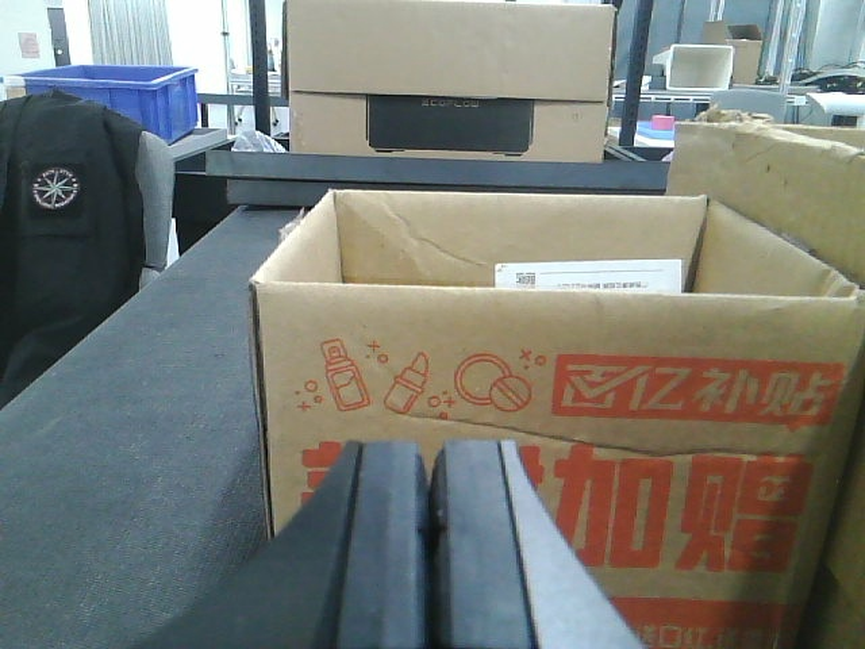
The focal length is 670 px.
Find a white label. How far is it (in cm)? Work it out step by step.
Location: (588, 277)
Edges: (495, 276), (683, 276)
Size in pixels = 683 - 495 = 188 px
True size: about 10.1 cm
Depth = focal length * true size / size in pixels = 670 * 10.1 / 188 = 36.0 cm
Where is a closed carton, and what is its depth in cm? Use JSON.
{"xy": [446, 75], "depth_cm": 97.7}
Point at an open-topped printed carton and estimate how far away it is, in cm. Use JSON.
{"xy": [568, 407], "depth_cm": 23.3}
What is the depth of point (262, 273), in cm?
24.4
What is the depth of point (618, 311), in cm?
22.0
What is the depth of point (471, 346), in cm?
22.9
